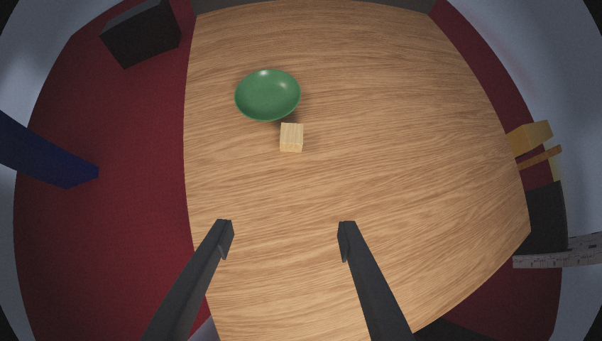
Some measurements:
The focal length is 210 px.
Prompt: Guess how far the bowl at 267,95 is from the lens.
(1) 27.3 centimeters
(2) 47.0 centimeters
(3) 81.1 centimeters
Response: (2) 47.0 centimeters

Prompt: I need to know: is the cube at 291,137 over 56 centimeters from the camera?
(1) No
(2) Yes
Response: (1) No

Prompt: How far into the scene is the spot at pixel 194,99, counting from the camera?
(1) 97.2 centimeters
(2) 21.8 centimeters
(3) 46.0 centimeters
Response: (3) 46.0 centimeters

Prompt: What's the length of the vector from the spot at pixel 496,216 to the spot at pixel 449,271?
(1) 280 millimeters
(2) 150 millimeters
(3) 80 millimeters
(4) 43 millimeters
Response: (1) 280 millimeters

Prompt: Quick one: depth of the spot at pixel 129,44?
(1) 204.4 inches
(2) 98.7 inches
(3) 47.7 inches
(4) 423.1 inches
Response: (3) 47.7 inches

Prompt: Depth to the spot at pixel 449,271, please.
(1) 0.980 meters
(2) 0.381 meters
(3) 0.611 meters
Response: (2) 0.381 meters

